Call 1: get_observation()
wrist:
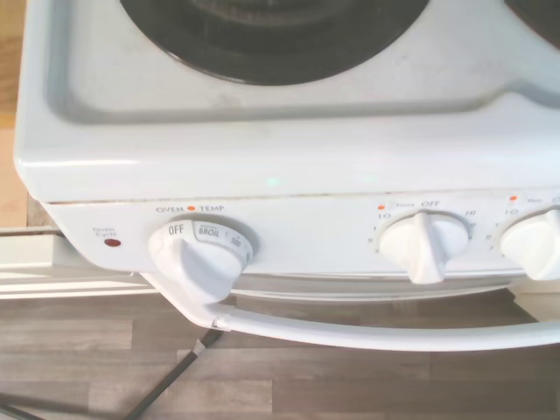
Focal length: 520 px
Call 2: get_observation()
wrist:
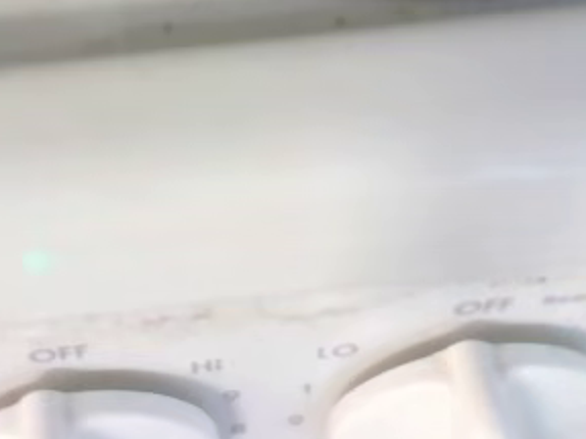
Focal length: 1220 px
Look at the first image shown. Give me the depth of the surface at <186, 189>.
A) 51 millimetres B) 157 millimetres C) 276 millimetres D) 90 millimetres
C
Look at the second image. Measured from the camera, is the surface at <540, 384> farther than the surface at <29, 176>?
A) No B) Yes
B
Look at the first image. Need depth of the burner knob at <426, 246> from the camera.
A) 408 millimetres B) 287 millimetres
B
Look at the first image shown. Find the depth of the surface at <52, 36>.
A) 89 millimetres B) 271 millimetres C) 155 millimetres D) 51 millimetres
B
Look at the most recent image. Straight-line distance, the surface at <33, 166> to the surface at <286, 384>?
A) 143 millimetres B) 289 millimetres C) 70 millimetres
C
